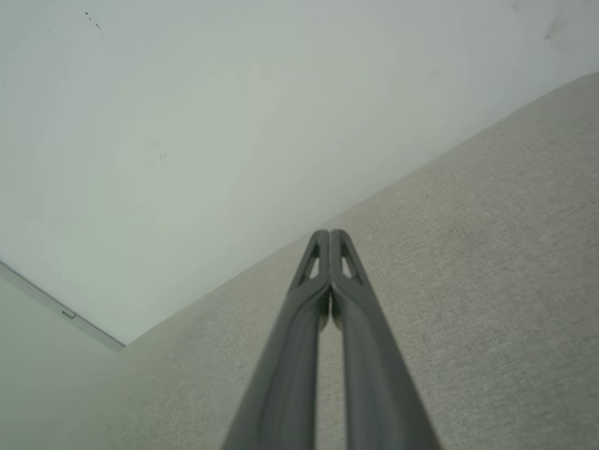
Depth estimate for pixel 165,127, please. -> 64.8 cm
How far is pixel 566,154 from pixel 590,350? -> 20.1 cm
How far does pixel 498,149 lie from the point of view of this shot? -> 34.6 cm
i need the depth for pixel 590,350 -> 15.1 cm
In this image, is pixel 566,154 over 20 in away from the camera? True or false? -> false
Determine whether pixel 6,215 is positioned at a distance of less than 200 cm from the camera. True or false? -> true
